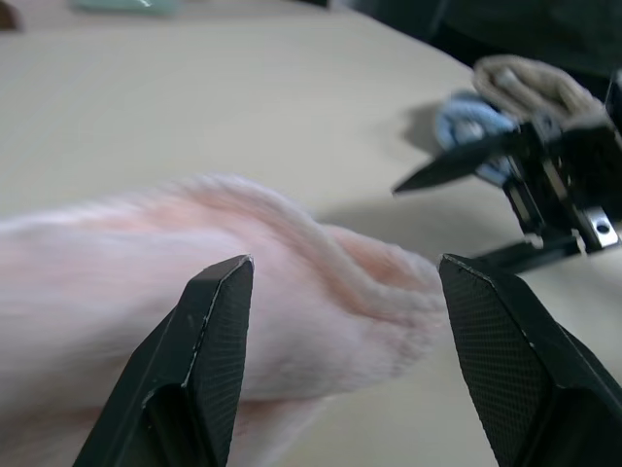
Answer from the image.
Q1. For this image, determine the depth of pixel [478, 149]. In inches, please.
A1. Depth: 7.8 in.

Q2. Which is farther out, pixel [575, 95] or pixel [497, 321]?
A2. The farther one is pixel [575, 95].

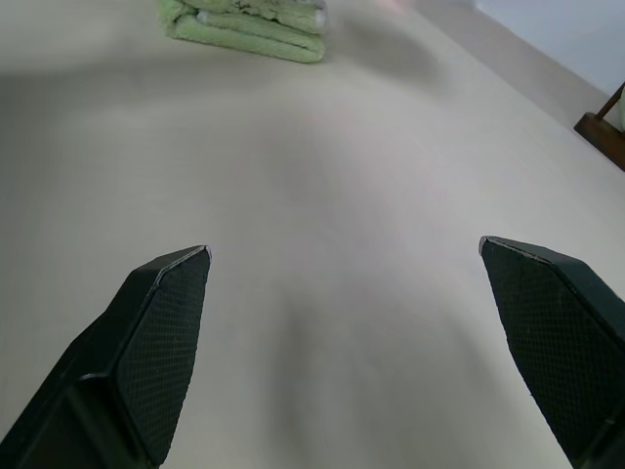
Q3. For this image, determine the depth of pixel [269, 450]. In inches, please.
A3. Depth: 5.5 in.

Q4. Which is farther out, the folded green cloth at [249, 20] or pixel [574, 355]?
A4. The farther one is the folded green cloth at [249, 20].

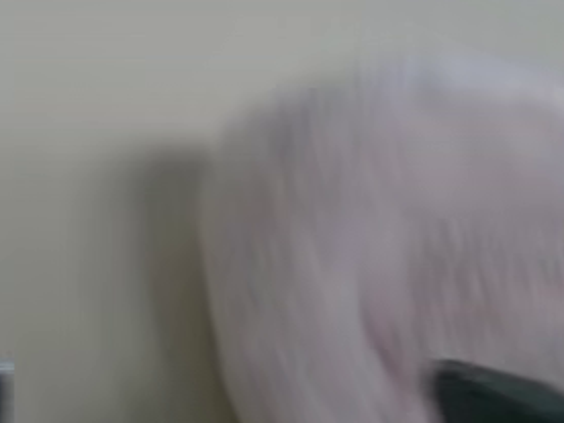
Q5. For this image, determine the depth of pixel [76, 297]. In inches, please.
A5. Depth: 5.9 in.

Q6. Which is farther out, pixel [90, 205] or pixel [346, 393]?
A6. The farther one is pixel [90, 205].

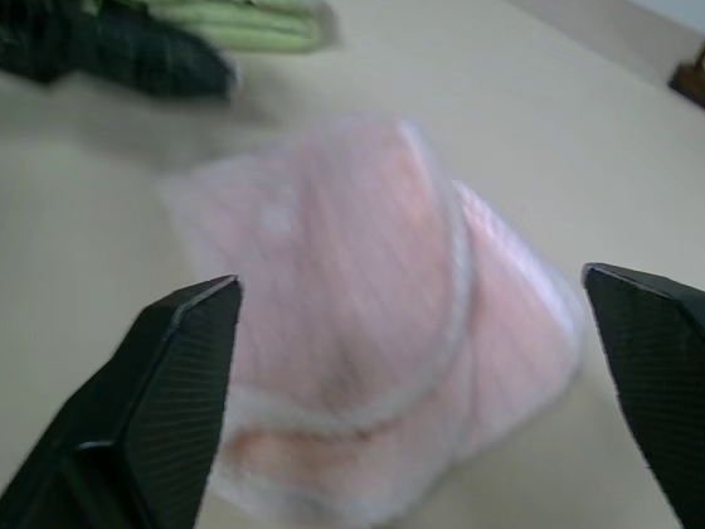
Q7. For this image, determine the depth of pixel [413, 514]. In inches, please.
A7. Depth: 5.8 in.

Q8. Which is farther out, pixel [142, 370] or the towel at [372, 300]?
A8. The farther one is the towel at [372, 300].

